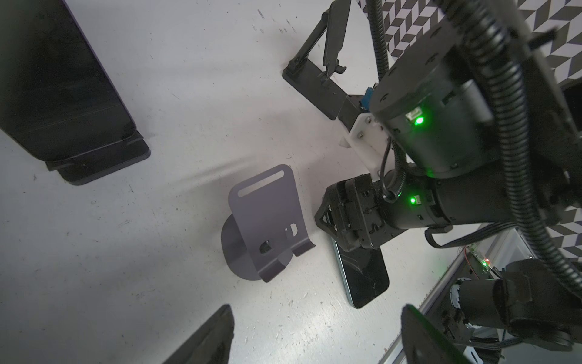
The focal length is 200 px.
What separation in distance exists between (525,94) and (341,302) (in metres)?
0.246

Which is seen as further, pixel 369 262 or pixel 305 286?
pixel 369 262

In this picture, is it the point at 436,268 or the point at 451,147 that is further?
the point at 436,268

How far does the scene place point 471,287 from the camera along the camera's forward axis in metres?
0.314

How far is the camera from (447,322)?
0.302 metres

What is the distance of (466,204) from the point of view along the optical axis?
138 mm

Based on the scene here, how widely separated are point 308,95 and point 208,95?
0.510 ft

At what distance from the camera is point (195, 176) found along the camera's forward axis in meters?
0.238

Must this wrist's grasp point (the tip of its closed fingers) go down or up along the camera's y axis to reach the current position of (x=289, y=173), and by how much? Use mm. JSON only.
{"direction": "up", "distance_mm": 70}

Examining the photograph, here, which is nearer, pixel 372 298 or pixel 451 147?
pixel 451 147

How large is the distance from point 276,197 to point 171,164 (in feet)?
0.482

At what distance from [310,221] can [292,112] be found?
0.560ft

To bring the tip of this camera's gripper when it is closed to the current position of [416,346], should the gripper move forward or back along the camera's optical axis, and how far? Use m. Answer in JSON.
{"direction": "back", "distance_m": 0.019}

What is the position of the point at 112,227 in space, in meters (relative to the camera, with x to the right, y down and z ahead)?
(-0.191, 0.026, 0.193)

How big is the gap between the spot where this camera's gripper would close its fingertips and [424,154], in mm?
104

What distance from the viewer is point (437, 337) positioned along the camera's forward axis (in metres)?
0.070

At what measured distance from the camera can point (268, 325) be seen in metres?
0.220

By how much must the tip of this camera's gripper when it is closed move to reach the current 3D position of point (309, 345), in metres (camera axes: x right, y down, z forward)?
(-0.004, 0.103, 0.135)

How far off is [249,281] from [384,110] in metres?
0.206

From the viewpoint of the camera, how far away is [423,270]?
1.093 feet

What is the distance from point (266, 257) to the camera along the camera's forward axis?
0.184 meters

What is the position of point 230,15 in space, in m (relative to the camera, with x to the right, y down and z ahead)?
(-0.138, -0.287, 0.343)

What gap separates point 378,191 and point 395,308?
18.5 cm

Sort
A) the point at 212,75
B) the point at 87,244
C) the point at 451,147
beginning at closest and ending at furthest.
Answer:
the point at 451,147, the point at 87,244, the point at 212,75

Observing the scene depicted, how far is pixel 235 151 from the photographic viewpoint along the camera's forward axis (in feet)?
0.882

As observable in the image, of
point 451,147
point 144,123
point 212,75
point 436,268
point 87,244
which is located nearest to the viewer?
point 451,147

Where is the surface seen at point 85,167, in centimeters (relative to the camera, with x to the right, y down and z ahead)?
(-21.4, -2.7, 19.2)
